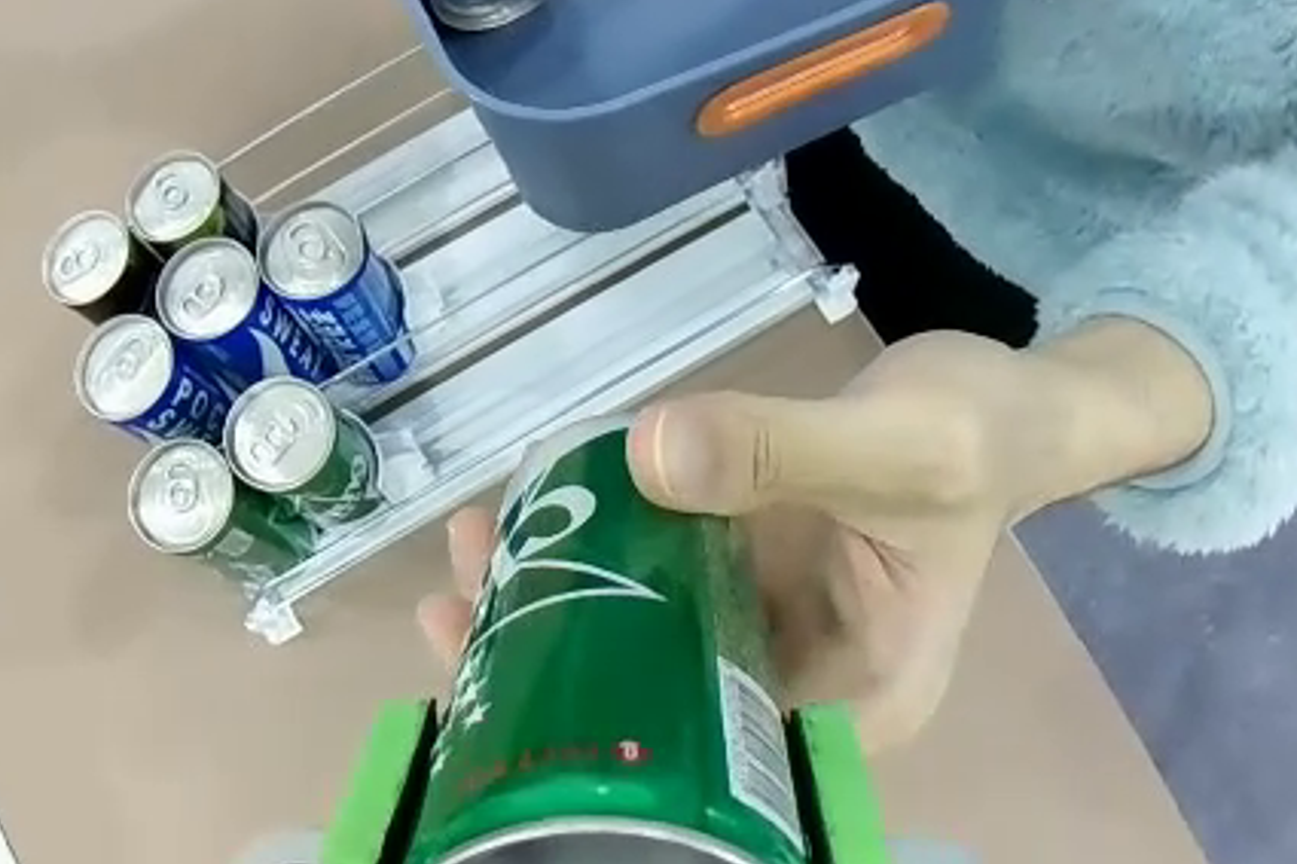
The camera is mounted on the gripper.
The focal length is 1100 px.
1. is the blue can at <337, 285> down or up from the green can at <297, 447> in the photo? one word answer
Up
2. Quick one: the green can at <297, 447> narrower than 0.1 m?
Yes
